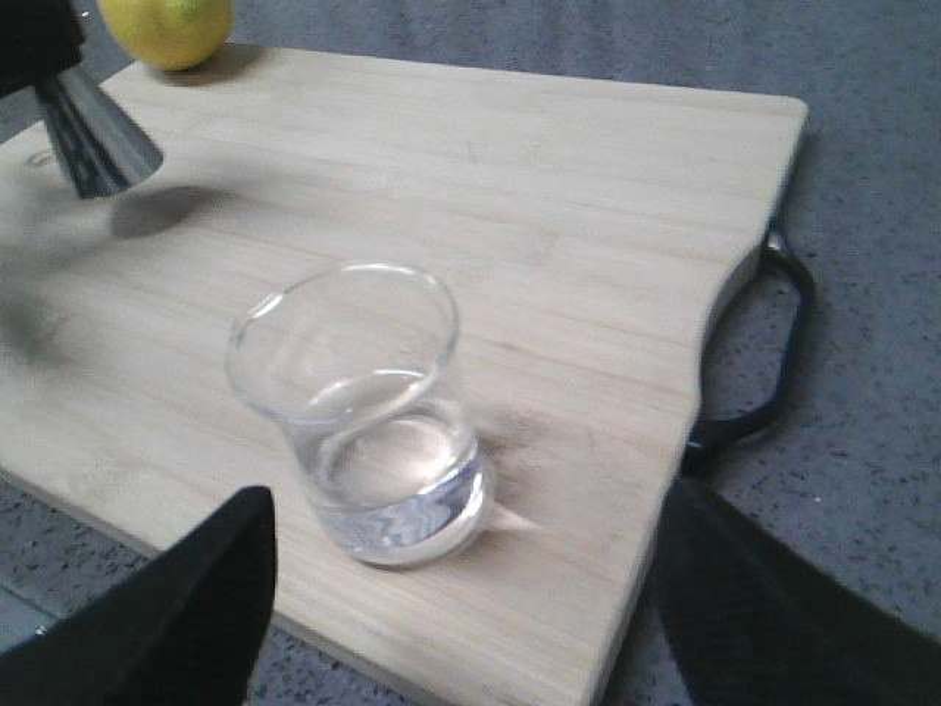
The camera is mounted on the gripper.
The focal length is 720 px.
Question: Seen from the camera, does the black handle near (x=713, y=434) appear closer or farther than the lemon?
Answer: Closer.

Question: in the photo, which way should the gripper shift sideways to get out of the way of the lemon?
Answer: Right.

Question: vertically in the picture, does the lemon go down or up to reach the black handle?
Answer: Down.

